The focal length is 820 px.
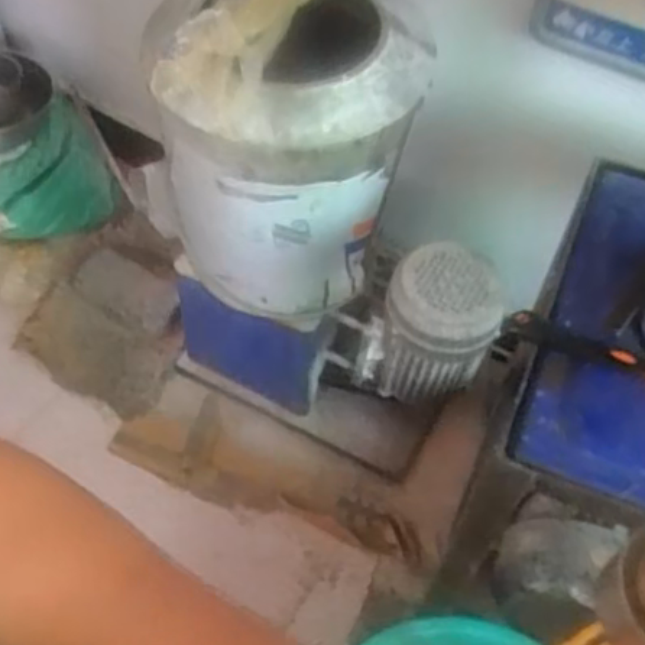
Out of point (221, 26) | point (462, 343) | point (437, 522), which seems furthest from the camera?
point (437, 522)

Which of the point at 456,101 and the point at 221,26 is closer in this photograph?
the point at 221,26

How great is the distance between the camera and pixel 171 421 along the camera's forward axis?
1.553m

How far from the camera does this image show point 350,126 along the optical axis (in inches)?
36.94

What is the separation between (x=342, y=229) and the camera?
1.133 metres

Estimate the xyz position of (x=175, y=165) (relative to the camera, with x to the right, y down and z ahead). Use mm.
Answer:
(-194, -206, 1053)

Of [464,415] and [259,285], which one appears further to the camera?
[464,415]

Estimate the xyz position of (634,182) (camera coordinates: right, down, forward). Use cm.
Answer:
(35.8, -16.3, 98.6)

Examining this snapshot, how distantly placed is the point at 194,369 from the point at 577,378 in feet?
3.096

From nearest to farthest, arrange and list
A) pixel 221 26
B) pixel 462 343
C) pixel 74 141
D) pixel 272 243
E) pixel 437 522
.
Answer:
1. pixel 221 26
2. pixel 272 243
3. pixel 462 343
4. pixel 437 522
5. pixel 74 141

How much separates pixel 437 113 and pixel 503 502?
0.685 meters

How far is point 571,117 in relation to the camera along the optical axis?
1.177 m

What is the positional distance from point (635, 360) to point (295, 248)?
0.487 m

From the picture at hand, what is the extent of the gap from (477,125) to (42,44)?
108.6cm

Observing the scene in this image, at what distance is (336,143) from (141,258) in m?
0.957

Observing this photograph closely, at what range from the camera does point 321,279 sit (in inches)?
48.96

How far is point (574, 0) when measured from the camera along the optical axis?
1034 mm

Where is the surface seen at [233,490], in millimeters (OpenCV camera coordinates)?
(-163, 302, 1459)

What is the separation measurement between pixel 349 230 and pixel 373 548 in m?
0.589

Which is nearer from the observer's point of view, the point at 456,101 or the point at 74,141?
the point at 456,101

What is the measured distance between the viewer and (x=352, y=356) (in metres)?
1.435

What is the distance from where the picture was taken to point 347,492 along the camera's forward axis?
4.758 feet

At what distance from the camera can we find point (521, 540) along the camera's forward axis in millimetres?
1238
